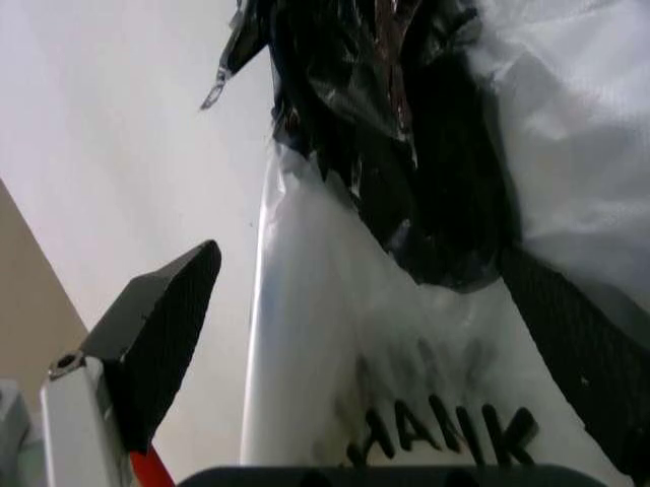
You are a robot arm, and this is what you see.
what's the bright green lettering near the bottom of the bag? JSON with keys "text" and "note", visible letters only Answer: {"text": "ANK", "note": "the lettering is black, not bright green; a letter before the A is only partly readable"}
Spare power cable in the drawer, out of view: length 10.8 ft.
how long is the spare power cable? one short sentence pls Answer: The spare power cable is 10.8 ft long.
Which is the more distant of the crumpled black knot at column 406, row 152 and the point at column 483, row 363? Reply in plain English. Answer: Comparing the crumpled black knot at column 406, row 152 with the point at column 483, row 363, the object at greater depth is the point at column 483, row 363.
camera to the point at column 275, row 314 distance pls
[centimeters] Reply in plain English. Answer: The scene depth at the point at column 275, row 314 is 15.0 cm.
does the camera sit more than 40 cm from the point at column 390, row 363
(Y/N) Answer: N
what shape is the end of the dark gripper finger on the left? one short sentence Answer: It tapers to a blunt, wedge-like tip.
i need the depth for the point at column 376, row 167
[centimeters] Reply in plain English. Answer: The point at column 376, row 167 has a depth from the camera of 11.5 cm.
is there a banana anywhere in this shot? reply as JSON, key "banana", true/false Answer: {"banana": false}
